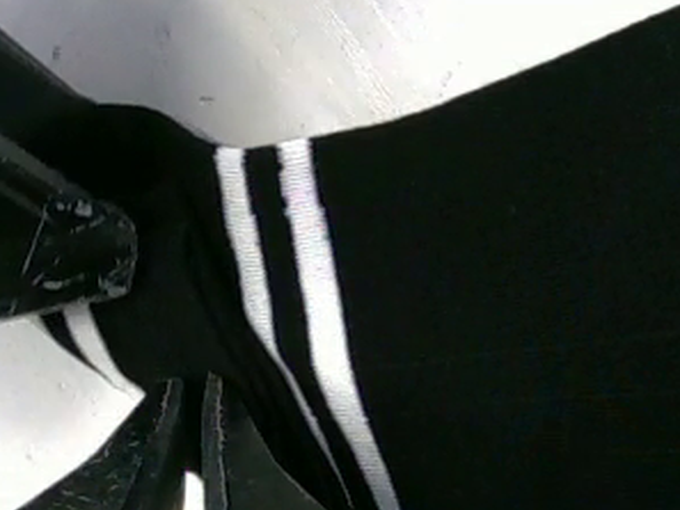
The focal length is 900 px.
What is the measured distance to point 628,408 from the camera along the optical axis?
127 millimetres

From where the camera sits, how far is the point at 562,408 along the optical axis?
0.131 meters

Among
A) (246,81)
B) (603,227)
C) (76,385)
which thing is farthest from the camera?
(76,385)

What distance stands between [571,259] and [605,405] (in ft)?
0.068

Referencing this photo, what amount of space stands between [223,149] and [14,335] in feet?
0.211

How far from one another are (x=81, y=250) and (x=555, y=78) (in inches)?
2.78

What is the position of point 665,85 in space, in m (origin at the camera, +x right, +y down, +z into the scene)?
(0.041, -0.022, 0.122)

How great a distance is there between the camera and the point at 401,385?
138 millimetres

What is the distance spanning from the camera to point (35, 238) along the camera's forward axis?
0.123 metres

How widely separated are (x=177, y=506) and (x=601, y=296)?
0.215ft

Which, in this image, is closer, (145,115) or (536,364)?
(536,364)

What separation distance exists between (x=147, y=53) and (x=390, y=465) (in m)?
0.080

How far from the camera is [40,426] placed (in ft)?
0.577

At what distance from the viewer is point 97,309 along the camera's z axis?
0.518ft

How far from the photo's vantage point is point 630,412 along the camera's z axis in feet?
0.418

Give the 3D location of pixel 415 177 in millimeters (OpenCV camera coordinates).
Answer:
(11, -11, 137)

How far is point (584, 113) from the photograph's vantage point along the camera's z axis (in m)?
0.126

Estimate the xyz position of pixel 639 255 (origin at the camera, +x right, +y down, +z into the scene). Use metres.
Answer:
(0.039, 0.000, 0.125)

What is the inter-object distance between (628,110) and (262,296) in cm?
6.0

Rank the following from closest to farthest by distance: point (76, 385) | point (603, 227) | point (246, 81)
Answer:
1. point (603, 227)
2. point (246, 81)
3. point (76, 385)

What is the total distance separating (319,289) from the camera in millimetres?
142

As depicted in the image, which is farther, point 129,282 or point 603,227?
point 129,282
